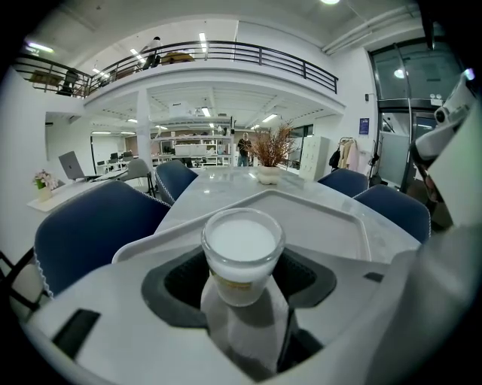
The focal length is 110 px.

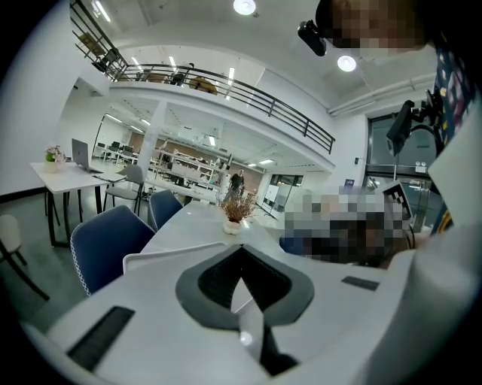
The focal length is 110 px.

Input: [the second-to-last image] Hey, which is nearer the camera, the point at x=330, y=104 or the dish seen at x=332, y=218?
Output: the dish seen at x=332, y=218
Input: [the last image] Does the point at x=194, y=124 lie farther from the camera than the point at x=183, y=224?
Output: yes
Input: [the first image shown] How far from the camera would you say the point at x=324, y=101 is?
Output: about 2.22 metres
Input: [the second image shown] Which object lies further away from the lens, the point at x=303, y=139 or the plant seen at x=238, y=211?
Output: the point at x=303, y=139
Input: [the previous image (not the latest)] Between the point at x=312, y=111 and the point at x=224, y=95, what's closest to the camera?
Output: the point at x=224, y=95
